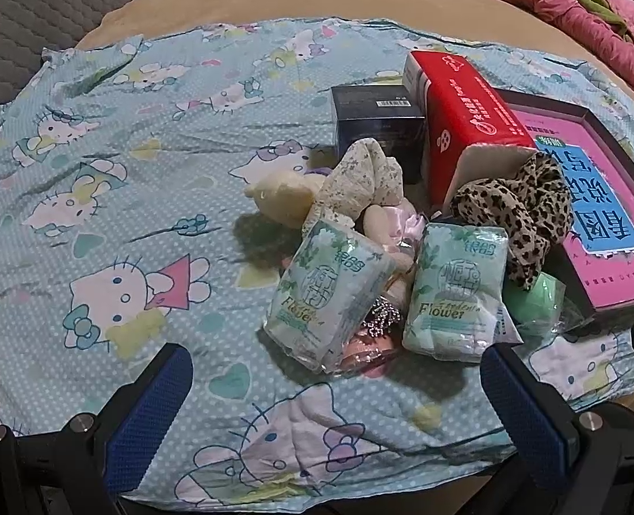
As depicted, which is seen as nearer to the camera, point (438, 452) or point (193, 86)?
point (438, 452)

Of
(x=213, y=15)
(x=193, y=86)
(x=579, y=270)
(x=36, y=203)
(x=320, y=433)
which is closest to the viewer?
(x=320, y=433)

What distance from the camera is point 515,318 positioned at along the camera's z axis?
20.9cm

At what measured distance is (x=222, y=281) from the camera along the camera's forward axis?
0.251 m

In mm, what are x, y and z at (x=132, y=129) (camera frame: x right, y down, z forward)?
(-215, -144, 347)

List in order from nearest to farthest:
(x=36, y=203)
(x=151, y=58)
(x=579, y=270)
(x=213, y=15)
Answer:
(x=579, y=270)
(x=36, y=203)
(x=151, y=58)
(x=213, y=15)

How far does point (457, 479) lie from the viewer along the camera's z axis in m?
0.194

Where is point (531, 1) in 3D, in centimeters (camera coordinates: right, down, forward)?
(66.0, -80.3, 73.4)

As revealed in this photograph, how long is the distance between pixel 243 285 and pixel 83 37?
88.4 centimetres

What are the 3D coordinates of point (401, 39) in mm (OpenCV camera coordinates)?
(142, -377, 515)

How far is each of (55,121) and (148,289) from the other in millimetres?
328

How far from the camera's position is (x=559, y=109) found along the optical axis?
1.245 ft

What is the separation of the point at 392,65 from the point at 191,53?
321 mm

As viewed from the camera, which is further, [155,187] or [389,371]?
[155,187]

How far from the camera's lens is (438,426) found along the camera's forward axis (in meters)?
0.195

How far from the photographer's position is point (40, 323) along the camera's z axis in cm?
21.5

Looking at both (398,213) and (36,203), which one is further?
(36,203)

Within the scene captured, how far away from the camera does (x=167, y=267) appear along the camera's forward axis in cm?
25.6

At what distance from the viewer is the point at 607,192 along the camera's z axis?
1.011 feet

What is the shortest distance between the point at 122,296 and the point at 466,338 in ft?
0.775

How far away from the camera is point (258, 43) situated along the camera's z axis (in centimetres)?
49.2

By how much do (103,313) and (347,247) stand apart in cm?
18.7

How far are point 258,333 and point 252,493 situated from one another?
0.109 metres
